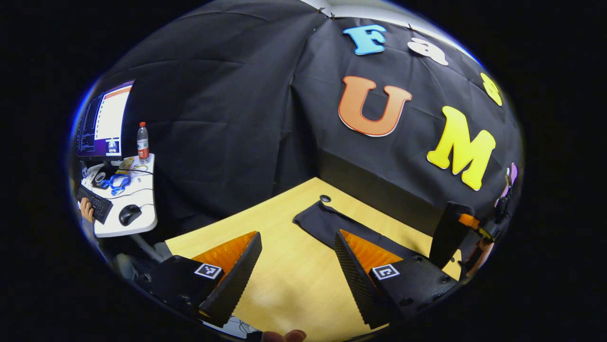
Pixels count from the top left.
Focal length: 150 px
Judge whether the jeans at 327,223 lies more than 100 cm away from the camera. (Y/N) N
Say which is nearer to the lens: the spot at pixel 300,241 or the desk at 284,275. desk at 284,275
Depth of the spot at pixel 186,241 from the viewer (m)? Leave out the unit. 0.275
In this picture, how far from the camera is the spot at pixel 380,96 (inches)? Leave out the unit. 20.0
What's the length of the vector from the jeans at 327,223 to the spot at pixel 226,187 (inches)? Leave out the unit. 22.9
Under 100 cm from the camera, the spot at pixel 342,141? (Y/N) Y
